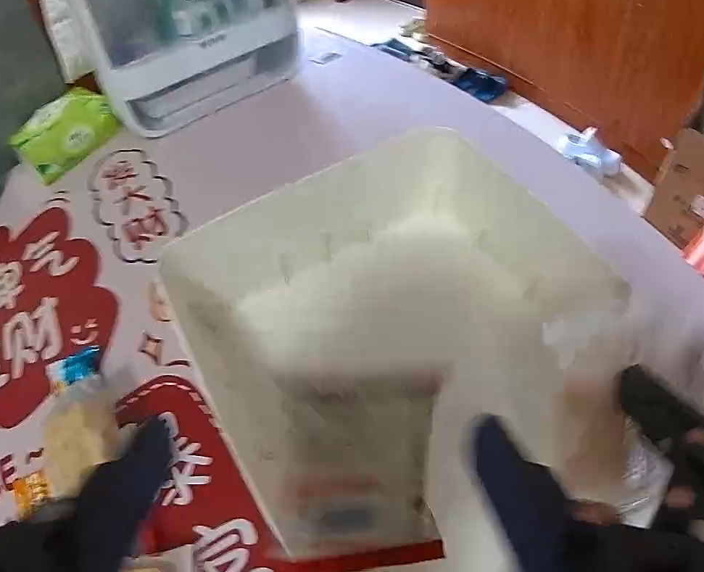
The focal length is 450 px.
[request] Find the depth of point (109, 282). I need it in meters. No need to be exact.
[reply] About 0.35 m.
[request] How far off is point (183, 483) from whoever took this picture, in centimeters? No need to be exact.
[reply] About 25 cm.
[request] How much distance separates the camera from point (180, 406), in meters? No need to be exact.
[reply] About 0.29 m.
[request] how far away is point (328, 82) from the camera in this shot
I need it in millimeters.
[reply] About 525 mm.
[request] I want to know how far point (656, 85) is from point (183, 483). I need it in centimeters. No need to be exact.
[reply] About 170 cm.
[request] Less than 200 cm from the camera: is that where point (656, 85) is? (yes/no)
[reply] Yes.
